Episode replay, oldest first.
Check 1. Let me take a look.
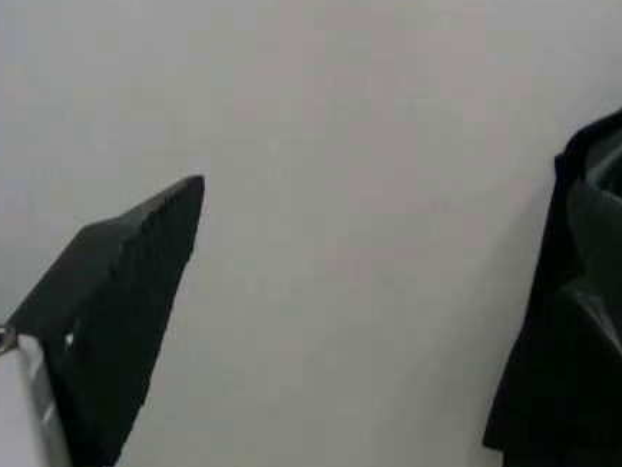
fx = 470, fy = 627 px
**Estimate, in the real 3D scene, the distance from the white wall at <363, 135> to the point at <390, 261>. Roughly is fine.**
Roughly 10 cm.

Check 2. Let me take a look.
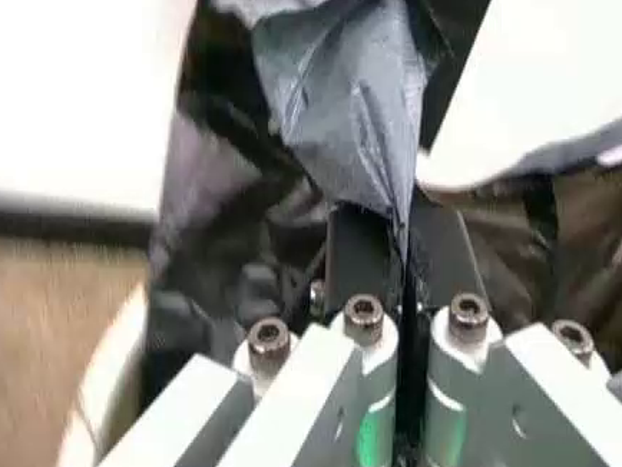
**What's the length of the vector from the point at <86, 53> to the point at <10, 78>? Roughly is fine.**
Roughly 7 cm.

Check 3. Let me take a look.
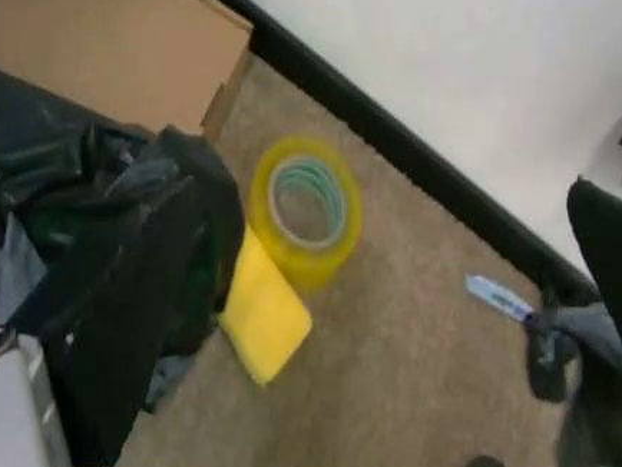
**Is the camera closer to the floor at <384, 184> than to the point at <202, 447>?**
Nope.

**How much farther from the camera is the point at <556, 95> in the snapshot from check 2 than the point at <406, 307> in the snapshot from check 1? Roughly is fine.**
18 cm.

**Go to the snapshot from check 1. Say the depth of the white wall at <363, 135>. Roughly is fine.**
Roughly 43 cm.

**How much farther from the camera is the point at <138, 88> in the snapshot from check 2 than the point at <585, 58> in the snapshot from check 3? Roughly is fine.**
8 cm.

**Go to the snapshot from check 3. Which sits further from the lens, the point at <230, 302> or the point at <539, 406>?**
The point at <539, 406>.

